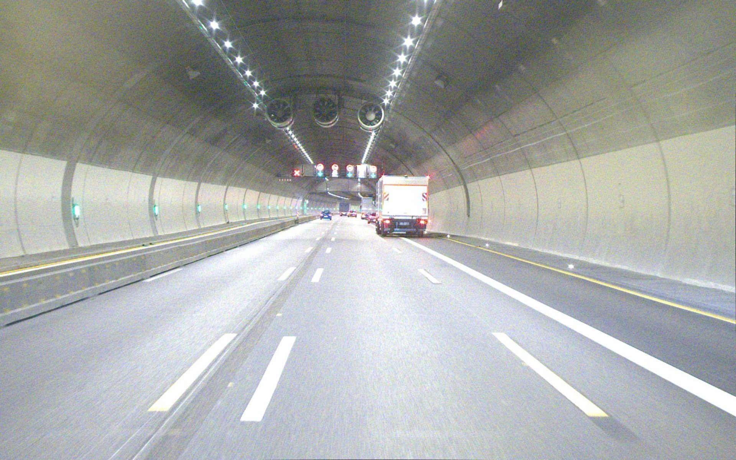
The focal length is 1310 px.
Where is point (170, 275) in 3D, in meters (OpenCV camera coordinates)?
(-4.29, 1.08, 28.89)

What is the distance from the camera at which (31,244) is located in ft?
125

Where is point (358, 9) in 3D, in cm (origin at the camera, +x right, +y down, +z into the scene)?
(-22, -707, 4337)

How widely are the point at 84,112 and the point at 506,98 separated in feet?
47.6

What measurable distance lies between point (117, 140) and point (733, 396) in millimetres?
40873

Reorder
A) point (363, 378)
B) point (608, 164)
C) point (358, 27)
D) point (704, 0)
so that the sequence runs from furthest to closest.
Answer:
1. point (358, 27)
2. point (608, 164)
3. point (704, 0)
4. point (363, 378)

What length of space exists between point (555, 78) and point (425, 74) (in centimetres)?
1925

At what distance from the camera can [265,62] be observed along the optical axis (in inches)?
2249

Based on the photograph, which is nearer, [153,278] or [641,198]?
[153,278]

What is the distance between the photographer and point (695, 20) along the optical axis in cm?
2244

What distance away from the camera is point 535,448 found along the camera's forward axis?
839 centimetres

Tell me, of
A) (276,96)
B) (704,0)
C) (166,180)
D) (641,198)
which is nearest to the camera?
(704,0)

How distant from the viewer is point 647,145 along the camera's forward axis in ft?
102

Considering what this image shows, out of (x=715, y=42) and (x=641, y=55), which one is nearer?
(x=715, y=42)

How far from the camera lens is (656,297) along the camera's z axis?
901 inches

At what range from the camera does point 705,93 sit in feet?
81.1

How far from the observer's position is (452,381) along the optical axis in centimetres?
1165

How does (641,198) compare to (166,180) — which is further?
(166,180)

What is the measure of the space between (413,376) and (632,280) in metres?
15.9

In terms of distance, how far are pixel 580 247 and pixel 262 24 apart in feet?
46.0

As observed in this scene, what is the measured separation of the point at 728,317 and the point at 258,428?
1140 cm

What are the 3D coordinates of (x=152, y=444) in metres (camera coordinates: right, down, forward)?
(-1.37, 1.40, 8.47)

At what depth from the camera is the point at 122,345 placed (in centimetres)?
1431
